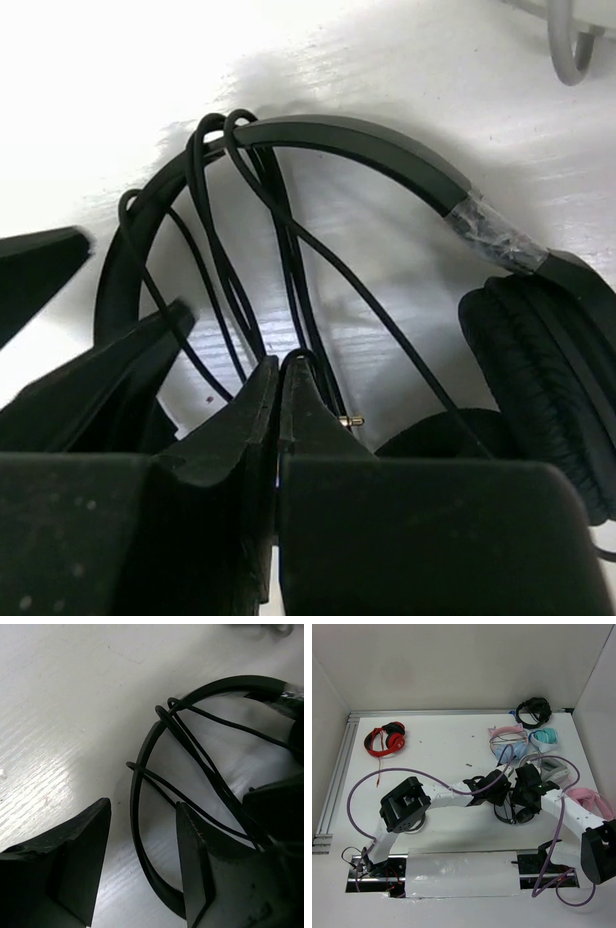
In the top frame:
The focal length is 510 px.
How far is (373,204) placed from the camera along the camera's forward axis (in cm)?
16.2

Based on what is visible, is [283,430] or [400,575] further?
[283,430]

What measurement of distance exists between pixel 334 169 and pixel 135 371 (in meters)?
0.086

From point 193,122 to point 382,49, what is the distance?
6.4 centimetres

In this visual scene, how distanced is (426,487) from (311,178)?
0.461ft

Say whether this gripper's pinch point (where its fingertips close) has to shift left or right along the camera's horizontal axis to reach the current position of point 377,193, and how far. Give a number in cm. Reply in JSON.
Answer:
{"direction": "right", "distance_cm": 2.9}

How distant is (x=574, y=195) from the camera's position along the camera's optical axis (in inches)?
5.87

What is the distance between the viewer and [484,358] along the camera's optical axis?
136mm

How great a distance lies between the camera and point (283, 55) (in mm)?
149

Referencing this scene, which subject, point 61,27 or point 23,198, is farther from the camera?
point 23,198

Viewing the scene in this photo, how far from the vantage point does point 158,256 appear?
18.5 cm

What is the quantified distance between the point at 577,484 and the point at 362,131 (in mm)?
102

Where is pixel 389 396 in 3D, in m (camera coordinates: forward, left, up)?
(0.189, -0.030, -0.033)

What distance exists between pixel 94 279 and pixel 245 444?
137mm

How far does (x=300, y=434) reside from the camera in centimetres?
8.8

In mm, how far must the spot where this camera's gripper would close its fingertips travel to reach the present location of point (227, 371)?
55

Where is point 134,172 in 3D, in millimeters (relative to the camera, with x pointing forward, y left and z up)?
(174, 60, 47)

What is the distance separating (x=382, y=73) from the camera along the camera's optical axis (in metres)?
0.146

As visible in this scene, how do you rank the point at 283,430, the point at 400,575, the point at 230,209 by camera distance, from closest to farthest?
the point at 400,575 → the point at 283,430 → the point at 230,209

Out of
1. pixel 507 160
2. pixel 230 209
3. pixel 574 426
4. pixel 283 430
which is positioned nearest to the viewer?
pixel 283 430

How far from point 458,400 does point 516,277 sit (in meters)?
0.069

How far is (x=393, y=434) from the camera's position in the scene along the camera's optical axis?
0.195 meters

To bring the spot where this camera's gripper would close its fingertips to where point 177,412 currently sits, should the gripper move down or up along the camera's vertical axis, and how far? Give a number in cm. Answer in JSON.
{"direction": "down", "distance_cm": 2.6}

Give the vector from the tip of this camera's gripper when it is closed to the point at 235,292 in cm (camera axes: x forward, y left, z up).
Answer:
(3.3, 1.9, 2.3)

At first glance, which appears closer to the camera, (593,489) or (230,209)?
(593,489)

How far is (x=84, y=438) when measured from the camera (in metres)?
0.117

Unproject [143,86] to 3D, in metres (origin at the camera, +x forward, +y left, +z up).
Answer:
(0.161, 0.054, 0.072)
